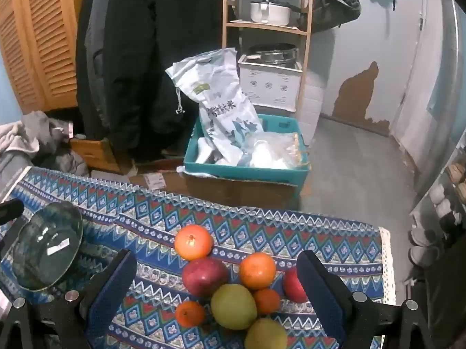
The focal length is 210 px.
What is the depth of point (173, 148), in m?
0.970
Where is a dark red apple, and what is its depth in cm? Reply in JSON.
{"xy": [204, 276], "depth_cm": 30.3}
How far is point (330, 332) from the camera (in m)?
0.065
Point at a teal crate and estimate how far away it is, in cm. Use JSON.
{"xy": [247, 174], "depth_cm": 56.1}
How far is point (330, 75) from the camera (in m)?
1.173
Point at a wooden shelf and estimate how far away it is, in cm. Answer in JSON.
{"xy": [267, 25], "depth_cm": 52.3}
